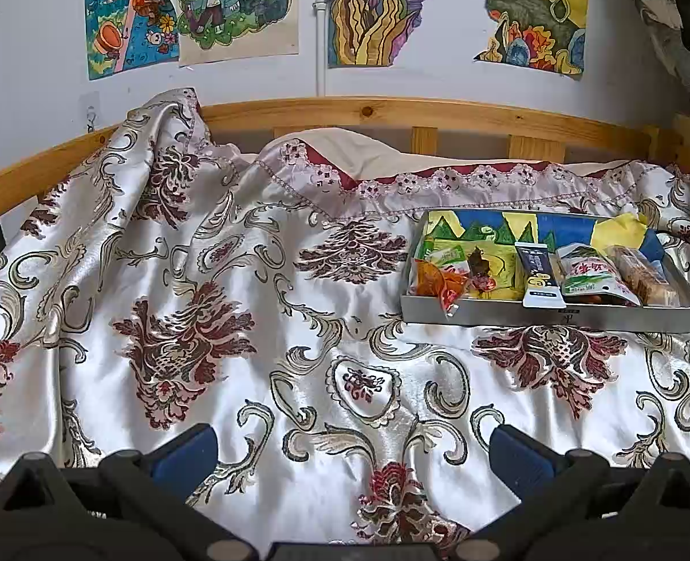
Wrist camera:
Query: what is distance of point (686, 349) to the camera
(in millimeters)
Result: 349
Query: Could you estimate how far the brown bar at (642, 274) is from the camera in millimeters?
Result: 426
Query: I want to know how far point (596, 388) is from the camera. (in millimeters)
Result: 341
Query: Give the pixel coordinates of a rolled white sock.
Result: Not in the image
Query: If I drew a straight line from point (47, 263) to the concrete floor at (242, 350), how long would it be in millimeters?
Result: No concrete floor visible
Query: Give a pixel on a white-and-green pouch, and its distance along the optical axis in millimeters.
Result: (595, 274), 418mm
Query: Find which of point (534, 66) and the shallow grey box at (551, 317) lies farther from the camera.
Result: point (534, 66)
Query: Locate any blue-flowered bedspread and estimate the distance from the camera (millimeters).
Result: Can't see any blue-flowered bedspread
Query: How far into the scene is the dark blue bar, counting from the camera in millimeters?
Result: 440
